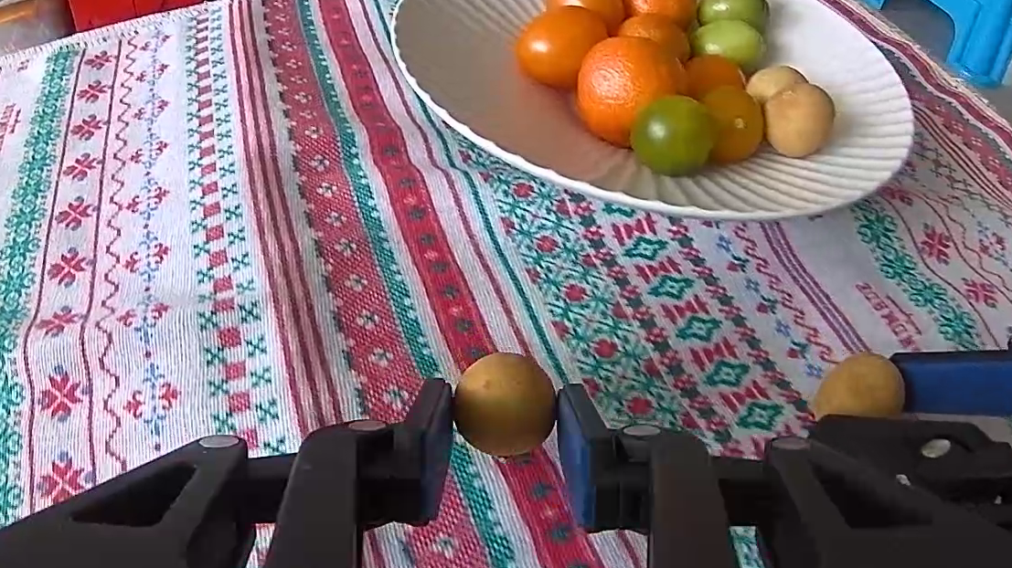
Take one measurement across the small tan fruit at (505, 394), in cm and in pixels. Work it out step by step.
Physical size ≈ 2.3 cm
Edge pixels: (505, 352), (505, 457)
Size in pixels = 457 - 352 = 105 px
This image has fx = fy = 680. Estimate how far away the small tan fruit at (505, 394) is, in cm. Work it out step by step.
Depth = focal length * physical size / size in pixels = 680 * 2.3 / 105 = 14.9 cm
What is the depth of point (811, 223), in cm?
23.6
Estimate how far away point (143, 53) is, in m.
0.294
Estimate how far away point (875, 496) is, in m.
0.077
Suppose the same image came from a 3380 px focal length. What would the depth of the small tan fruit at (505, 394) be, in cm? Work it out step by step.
Depth = focal length * physical size / size in pixels = 3380 * 2.3 / 105 = 74.0 cm
